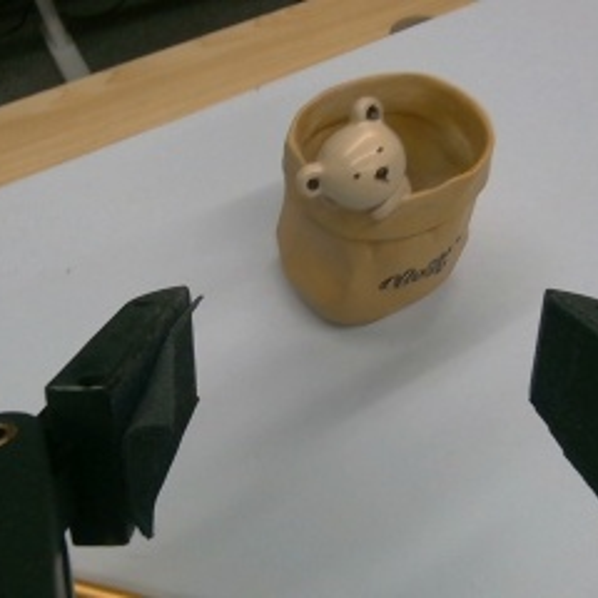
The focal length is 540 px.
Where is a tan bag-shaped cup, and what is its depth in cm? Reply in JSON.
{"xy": [365, 265], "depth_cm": 20.7}
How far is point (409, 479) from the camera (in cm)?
21.2
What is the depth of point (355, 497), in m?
0.208
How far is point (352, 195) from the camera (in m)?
0.169
